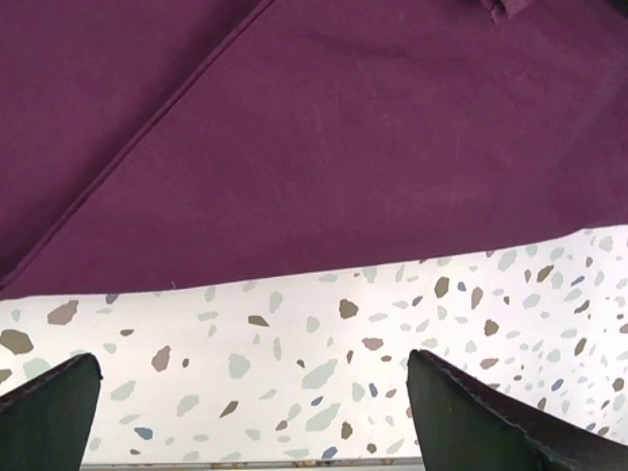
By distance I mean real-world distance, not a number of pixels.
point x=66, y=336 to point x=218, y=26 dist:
8.4 inches
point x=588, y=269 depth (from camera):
19.9 inches
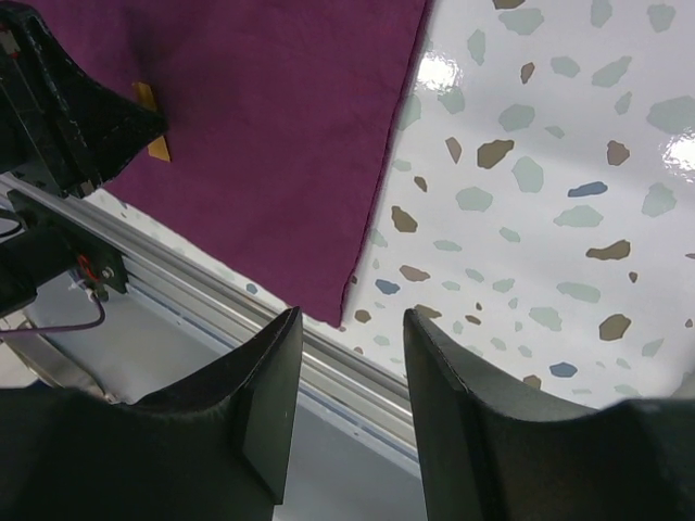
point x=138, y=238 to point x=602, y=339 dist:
17.1 inches
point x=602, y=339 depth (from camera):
9.1 inches
